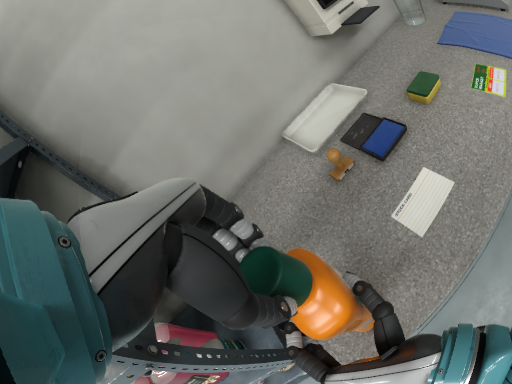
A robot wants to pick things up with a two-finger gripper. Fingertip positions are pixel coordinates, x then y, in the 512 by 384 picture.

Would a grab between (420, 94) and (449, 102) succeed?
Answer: No

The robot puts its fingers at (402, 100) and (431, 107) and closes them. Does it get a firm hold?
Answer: No

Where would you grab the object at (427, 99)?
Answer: [[405, 94], [431, 105]]

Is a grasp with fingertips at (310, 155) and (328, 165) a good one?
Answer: No

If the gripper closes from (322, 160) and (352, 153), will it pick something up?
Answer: Yes

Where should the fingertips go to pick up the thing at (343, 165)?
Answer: [[327, 164], [345, 153]]

